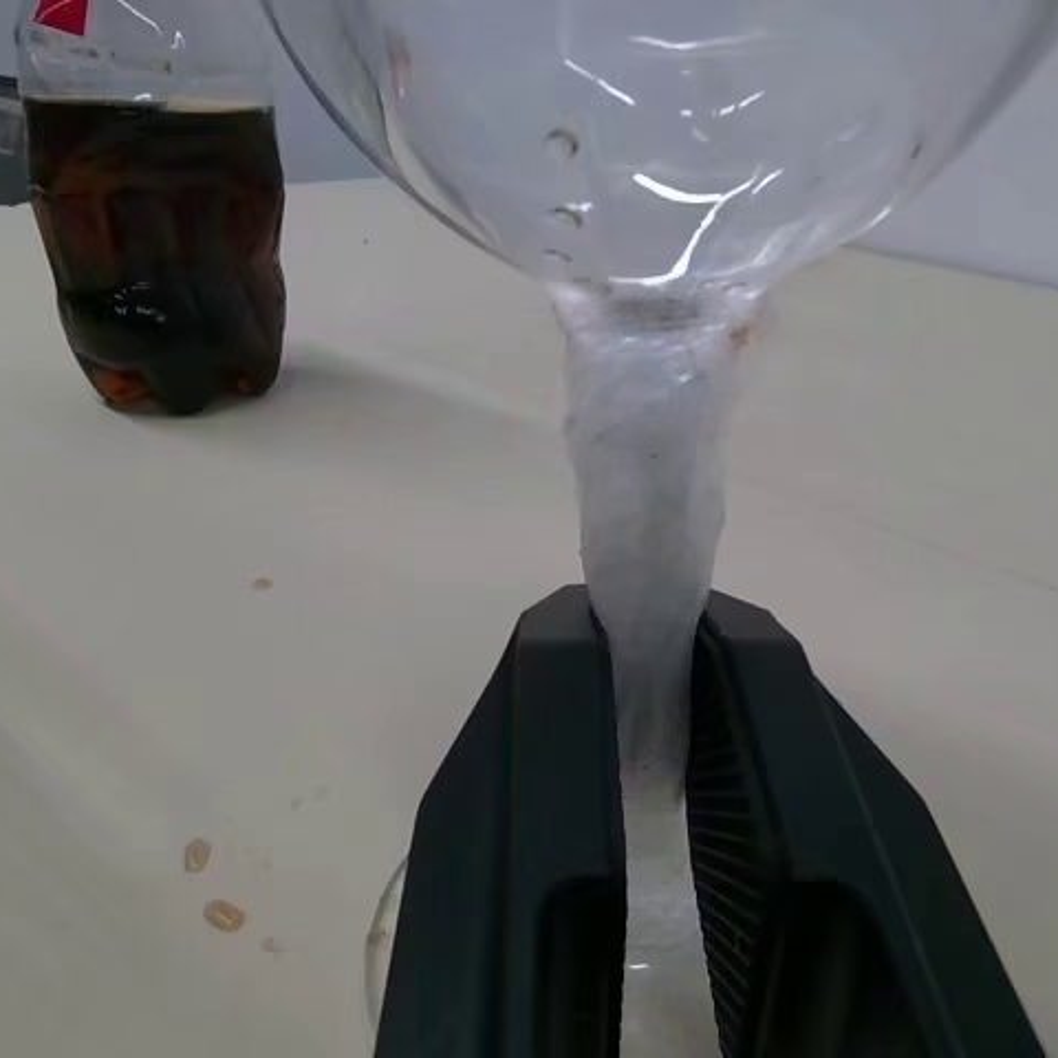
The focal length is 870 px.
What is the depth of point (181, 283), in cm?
24.0
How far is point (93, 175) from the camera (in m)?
0.221
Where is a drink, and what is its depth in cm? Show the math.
Location: (155, 199)
Edge pixels: (153, 104), (159, 406)
Size in the image = √((159 - 153)² + (406 - 104)²) = 302 px
Real size ≈ 8.0 cm
Depth = focal length × real size / size in the image = 870 × 8.0 / 302 = 23.0 cm
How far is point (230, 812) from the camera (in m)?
0.131
